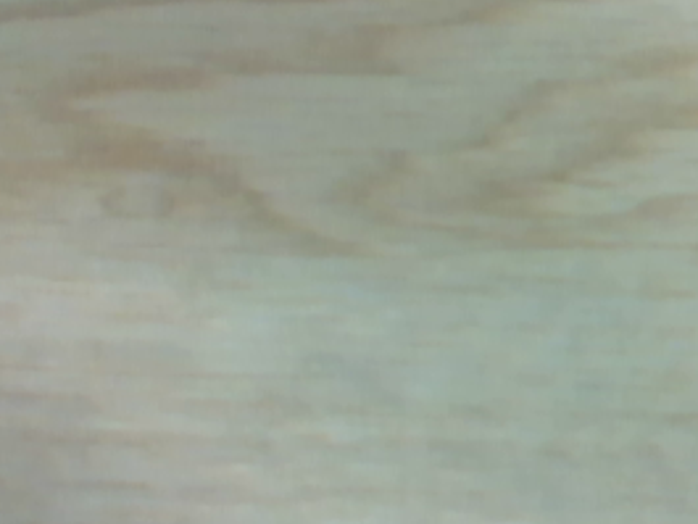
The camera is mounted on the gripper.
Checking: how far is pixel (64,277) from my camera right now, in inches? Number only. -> 8.2
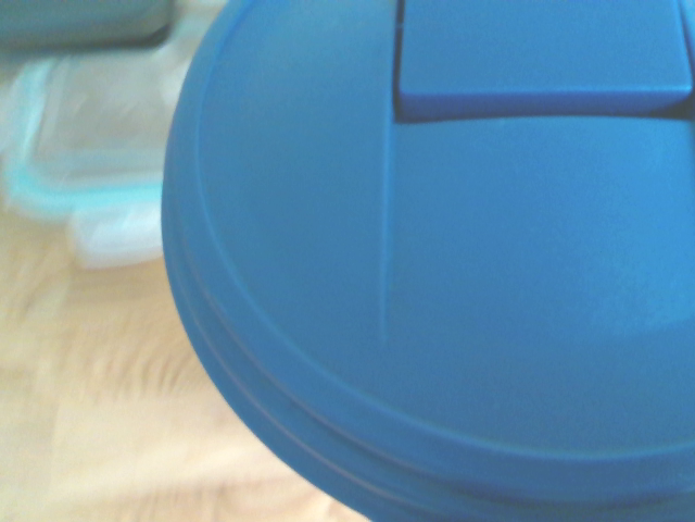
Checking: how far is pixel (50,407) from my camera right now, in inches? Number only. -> 14.5
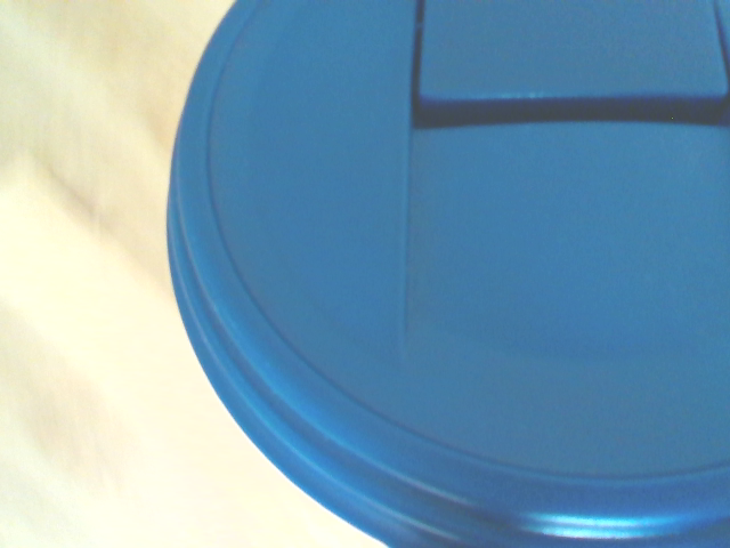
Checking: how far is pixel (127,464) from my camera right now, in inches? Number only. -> 14.8
